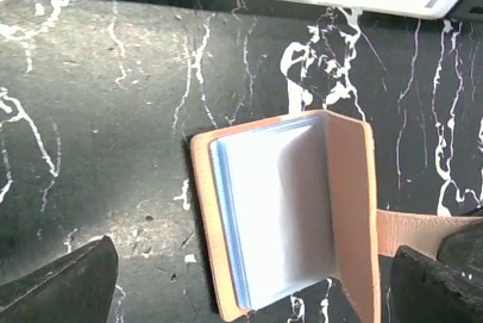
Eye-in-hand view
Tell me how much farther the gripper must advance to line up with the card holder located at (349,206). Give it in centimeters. The card holder located at (349,206): 6.9 cm.
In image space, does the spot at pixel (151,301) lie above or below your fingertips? In the picture, the spot at pixel (151,301) is below the fingertips.
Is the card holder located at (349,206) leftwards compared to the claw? no
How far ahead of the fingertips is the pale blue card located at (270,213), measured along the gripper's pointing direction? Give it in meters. About 0.075 m, forward only.
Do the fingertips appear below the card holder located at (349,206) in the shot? Yes.
